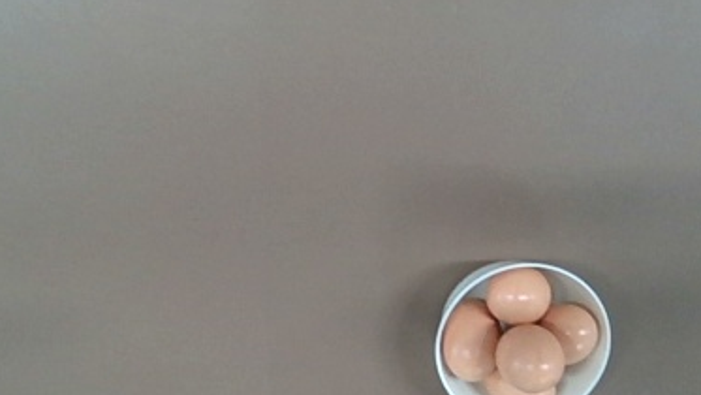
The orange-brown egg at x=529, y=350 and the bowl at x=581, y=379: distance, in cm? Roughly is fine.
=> 7
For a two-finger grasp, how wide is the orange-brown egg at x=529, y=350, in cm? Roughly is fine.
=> 4
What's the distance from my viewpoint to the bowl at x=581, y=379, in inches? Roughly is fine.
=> 20
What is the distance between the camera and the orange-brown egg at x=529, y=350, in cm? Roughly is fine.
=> 46
